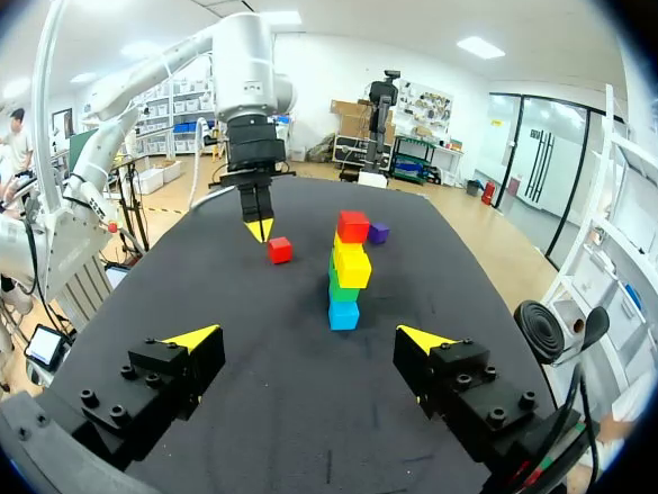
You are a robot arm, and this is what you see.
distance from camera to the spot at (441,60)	10 feet
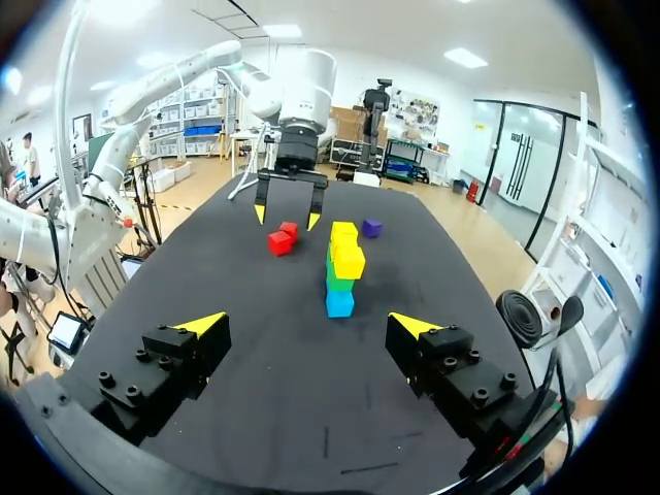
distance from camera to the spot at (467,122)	12 feet
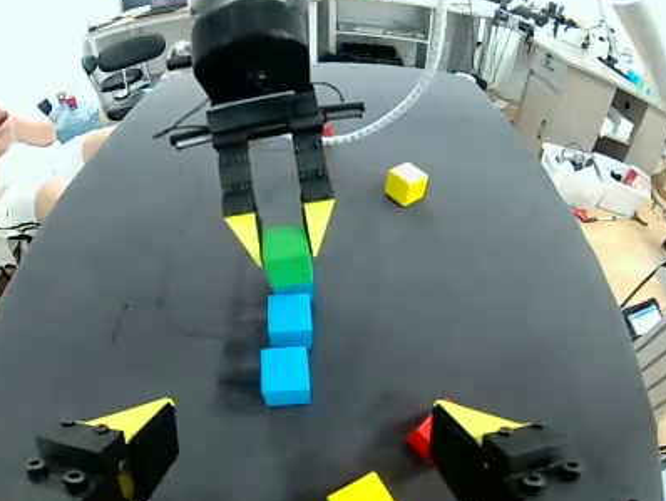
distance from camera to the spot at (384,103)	2 feet
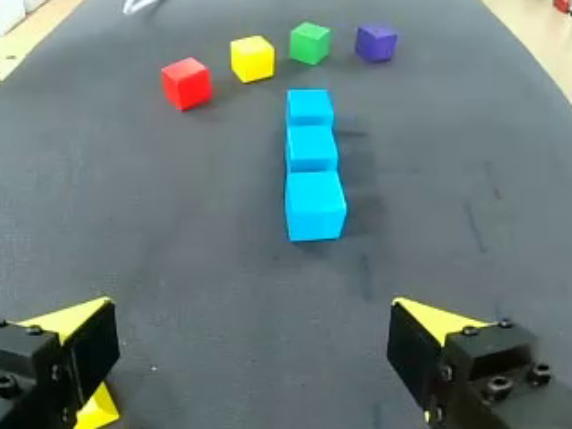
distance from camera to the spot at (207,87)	1 foot
